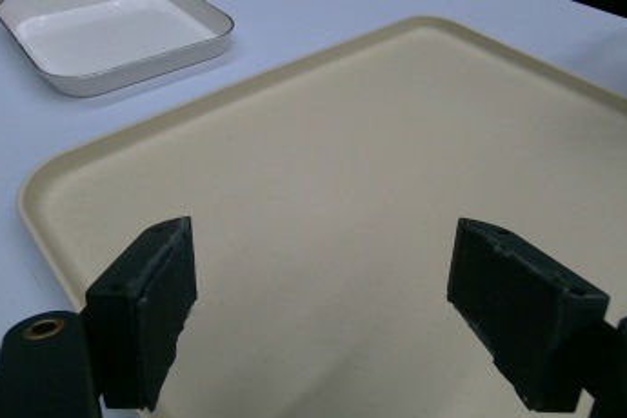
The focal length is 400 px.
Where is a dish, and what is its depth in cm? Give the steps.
Pixel: (113, 42)
Edges: (20, 49), (224, 49)
Span in the image = 224 - 20 = 204 px
Real span ≈ 16.8 cm
Distance = focal length · real span / span in the image = 400 · 16.8 / 204 = 32.9 cm
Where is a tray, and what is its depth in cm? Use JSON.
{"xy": [340, 182], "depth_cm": 23.9}
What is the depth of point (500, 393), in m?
0.165
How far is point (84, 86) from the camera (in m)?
0.277
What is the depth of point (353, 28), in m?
0.384
